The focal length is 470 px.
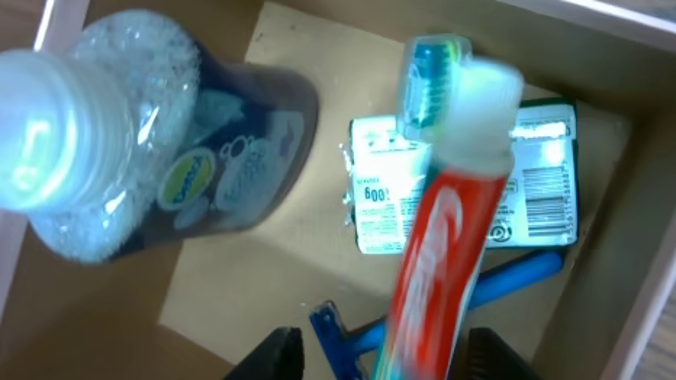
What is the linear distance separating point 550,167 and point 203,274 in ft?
0.593

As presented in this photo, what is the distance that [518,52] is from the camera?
15.4 cm

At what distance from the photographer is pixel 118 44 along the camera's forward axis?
0.446ft

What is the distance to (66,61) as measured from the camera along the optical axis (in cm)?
12.5

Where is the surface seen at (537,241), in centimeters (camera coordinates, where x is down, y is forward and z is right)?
(1.9, 16.9, 7.4)

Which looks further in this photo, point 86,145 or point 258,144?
point 258,144

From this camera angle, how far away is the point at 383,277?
22.1 centimetres

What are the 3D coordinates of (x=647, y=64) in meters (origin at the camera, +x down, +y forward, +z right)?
(-0.032, 0.114, 0.080)

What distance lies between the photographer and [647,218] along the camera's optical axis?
11.9 cm

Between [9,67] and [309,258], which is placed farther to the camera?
[309,258]

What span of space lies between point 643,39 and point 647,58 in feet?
0.043

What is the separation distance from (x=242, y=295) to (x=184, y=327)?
0.040m

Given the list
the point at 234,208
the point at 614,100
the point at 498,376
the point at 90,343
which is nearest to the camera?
the point at 498,376

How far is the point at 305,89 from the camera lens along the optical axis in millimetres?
222

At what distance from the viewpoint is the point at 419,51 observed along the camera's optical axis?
5.30 inches

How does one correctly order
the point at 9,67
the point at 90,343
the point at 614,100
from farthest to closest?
the point at 90,343, the point at 614,100, the point at 9,67

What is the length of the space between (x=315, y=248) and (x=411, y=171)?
71 millimetres

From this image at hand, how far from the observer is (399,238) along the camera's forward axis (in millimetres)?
190

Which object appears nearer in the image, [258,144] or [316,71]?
[258,144]

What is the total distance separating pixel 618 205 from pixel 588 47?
0.067m

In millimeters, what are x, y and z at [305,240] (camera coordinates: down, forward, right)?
(24, 234, -15)

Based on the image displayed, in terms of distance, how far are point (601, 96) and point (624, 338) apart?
9.7cm

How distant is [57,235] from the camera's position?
0.150 metres
